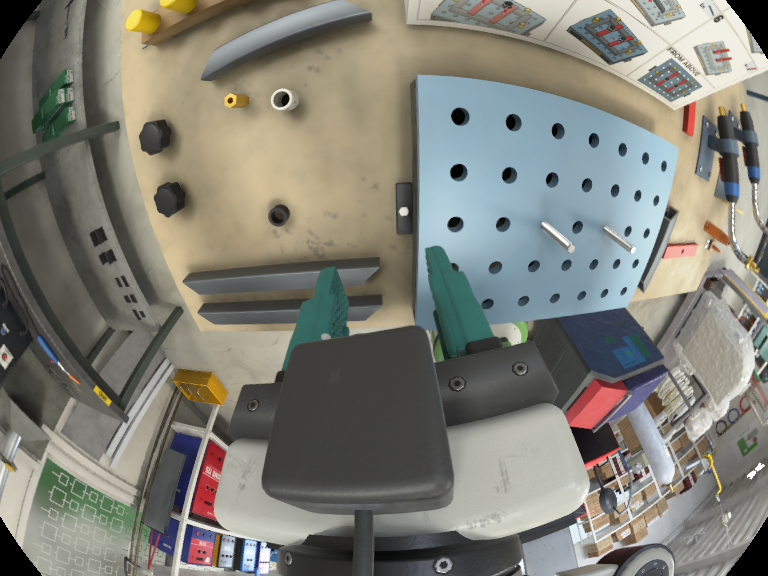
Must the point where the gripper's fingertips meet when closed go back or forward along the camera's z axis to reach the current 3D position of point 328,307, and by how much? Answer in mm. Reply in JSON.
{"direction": "back", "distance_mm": 36}

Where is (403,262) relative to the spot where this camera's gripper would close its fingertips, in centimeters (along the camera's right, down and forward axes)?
(2.3, -2.4, 16.4)

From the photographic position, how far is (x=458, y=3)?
0.429ft

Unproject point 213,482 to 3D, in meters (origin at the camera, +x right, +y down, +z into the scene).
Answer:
(-1.493, 1.703, 1.584)

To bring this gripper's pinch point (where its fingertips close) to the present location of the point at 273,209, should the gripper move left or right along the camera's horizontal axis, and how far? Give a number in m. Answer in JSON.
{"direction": "left", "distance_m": 0.118}

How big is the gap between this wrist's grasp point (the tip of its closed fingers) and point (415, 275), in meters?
0.142

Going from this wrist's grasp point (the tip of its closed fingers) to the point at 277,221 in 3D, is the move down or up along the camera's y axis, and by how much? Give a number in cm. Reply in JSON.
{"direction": "up", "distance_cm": 6.7}

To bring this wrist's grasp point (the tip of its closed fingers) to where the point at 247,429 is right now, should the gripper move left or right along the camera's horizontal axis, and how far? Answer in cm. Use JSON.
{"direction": "left", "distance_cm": 4.0}

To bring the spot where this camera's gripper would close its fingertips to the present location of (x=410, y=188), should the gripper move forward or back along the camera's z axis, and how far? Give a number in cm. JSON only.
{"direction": "forward", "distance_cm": 10.7}

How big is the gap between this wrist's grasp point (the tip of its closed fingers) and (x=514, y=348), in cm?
9.9

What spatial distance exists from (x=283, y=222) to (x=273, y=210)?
0.017 m

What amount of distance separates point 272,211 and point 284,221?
0.017m

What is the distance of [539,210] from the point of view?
0.233m

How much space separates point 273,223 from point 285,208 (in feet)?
0.069

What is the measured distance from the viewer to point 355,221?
29.0cm

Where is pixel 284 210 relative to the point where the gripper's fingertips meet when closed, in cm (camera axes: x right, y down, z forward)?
(-10.7, -7.6, 10.8)

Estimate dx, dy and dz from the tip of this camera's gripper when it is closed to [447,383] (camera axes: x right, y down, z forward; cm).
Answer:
(1.6, 3.2, -9.2)

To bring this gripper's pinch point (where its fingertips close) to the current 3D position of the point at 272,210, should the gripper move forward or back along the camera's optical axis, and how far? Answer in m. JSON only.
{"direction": "forward", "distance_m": 0.105}

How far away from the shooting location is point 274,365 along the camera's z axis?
1.762m

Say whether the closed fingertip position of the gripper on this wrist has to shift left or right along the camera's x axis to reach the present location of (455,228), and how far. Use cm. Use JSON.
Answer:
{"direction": "right", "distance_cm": 7.0}
